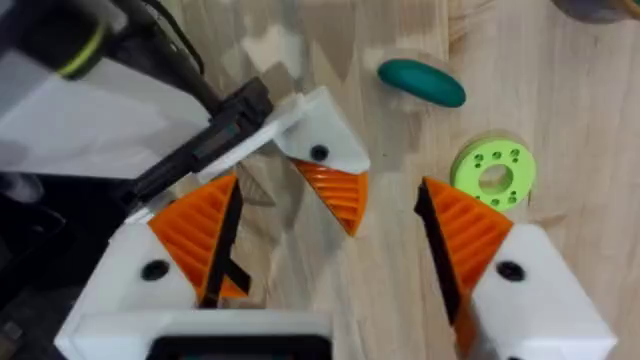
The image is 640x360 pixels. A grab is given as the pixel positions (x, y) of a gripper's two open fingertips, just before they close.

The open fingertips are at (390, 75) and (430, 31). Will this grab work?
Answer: No

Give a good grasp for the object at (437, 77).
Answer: [[409, 103], [433, 54]]

